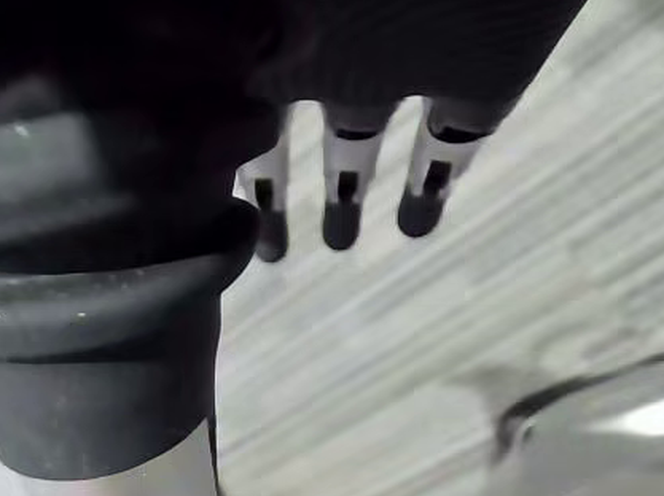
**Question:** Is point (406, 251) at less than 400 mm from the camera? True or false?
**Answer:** False.

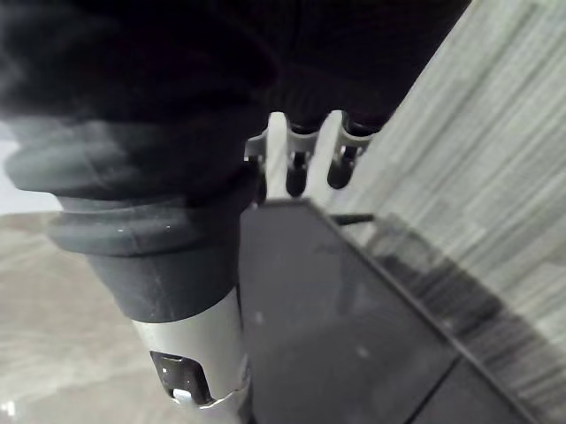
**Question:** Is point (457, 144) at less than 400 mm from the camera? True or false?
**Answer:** False.

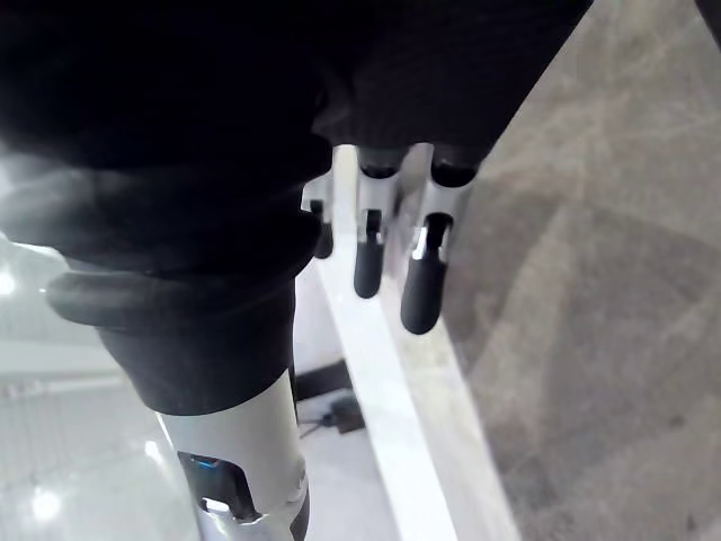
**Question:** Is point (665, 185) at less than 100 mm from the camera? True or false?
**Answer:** False.

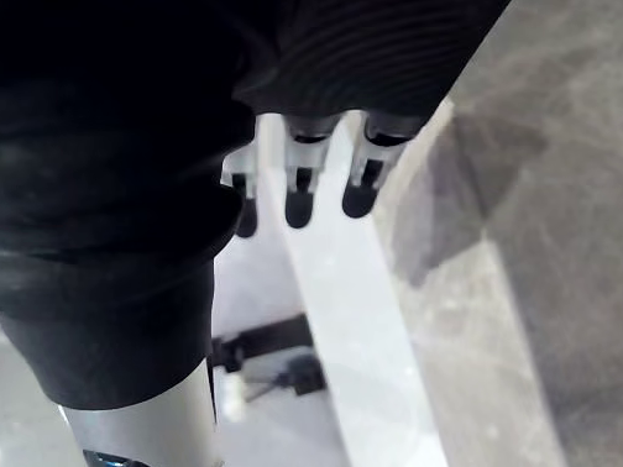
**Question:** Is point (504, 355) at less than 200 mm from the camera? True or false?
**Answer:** True.

